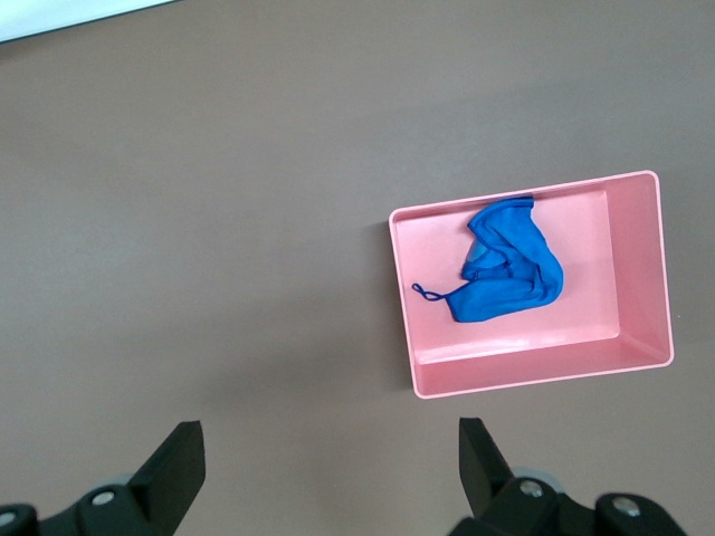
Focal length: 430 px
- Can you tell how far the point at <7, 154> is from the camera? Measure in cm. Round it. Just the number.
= 64
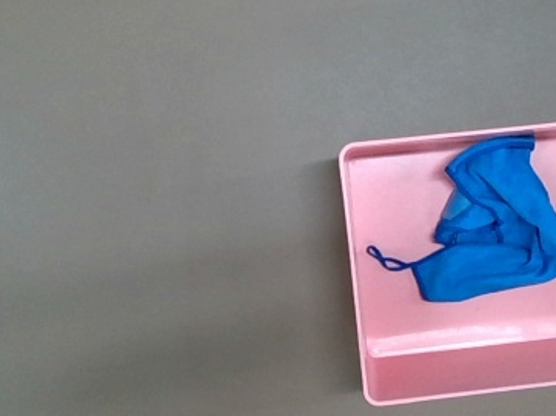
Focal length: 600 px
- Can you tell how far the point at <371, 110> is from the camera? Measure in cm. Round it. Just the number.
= 61
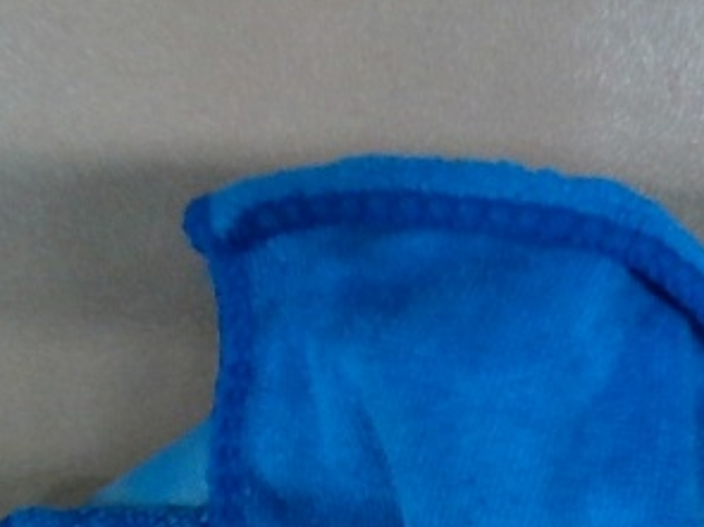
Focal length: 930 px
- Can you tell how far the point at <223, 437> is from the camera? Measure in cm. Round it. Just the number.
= 15
